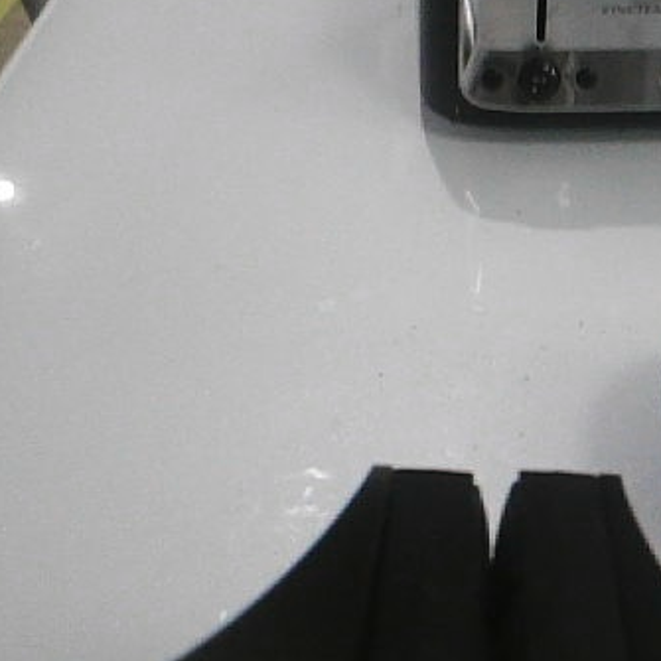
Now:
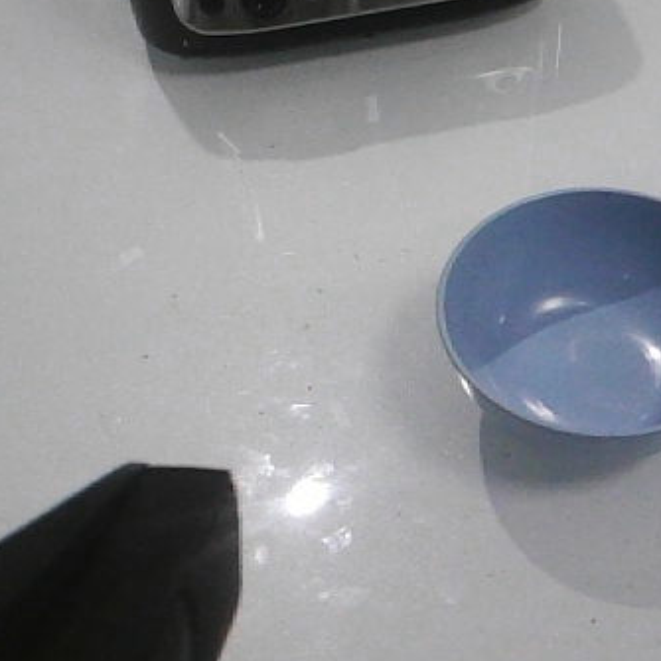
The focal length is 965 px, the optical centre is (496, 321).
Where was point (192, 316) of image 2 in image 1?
[426, 349]
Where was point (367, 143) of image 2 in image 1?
[606, 224]
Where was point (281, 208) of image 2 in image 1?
[518, 268]
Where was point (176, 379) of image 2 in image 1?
[404, 402]
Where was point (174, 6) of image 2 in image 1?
[459, 79]
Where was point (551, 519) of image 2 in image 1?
out of view
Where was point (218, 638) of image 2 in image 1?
on the gripper
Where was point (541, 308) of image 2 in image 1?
out of view
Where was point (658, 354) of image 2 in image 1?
out of view
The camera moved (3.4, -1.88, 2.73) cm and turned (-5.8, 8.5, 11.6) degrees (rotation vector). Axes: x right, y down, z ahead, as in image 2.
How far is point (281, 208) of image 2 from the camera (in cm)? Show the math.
Match in image 1: (518, 268)
Lens distortion: small
With the camera's turn undone = (518, 268) rotated by (5.8, -8.5, -11.6) degrees = (353, 180)
Parallax in x = 353 - 281 = 72 px
Pixels from centre = 353 - 496 = -143 px
Depth = (focal length * move right - pixels from centre * move ahead) / parallax = (965 * 3.4 - (-143) * 2.73) / 72 = (3281 - (-390.39)) / 72 = 3671.39 / 72 = 51.0 cm
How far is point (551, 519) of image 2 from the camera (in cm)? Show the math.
Match in image 1: out of view, so can't triangulate
Depth by eye ≈ 39.5 cm
